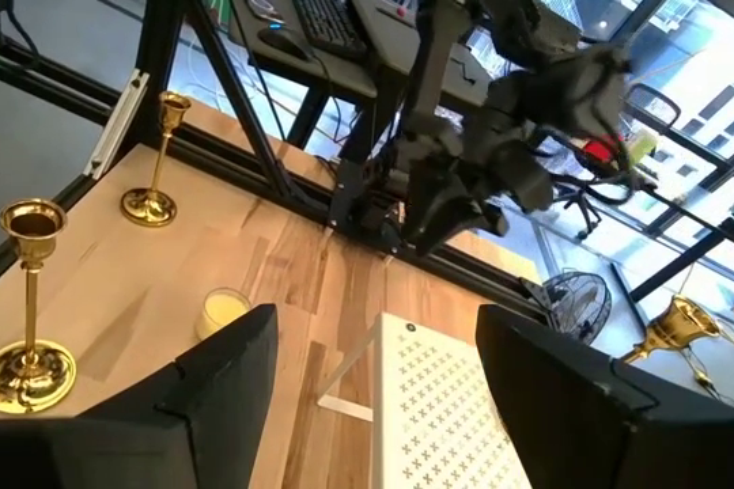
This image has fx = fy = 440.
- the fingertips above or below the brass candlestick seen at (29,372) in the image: above
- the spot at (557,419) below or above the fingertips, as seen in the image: below
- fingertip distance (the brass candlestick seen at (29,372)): 37.6 cm
